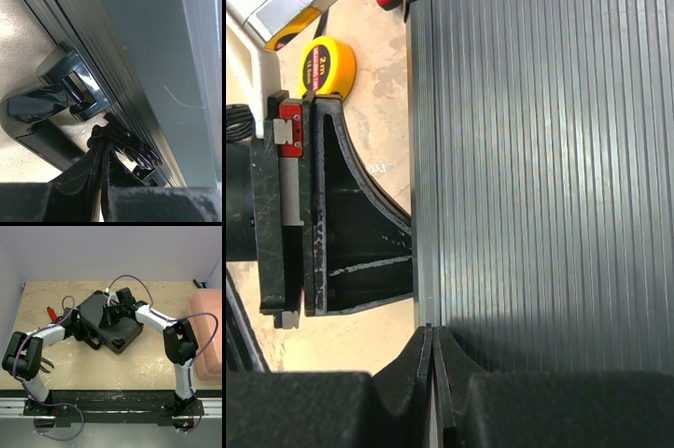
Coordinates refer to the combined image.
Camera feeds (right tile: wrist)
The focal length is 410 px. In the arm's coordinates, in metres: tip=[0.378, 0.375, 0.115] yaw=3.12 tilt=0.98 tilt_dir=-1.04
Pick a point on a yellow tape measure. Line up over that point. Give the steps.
Yellow tape measure: pixel (327, 68)
Going straight down, the gripper lands at: (436, 328)
Offset right in the picture ≈ -0.177 m
Offset up in the picture ≈ 0.177 m
Picture right, in the arm's axes = (cos(yaw), sin(yaw)) = (cos(3.12), sin(3.12)) = (-1.000, 0.022)
Picture up, in the arm's axes = (-sin(yaw), cos(yaw)) = (-0.022, -1.000)
Move = offset right × picture right + offset up × picture up = -0.177 × (-1.000, 0.022) + 0.177 × (-0.022, -1.000) = (0.173, -0.181) m
Goal = tip + move = (0.378, 0.375) + (0.173, -0.181) = (0.551, 0.194) m
Distance to move = √(0.173² + (-0.181)²) = 0.250 m
Lined up before moving (within 0.02 m)? 0.250 ≥ 0.02, so no
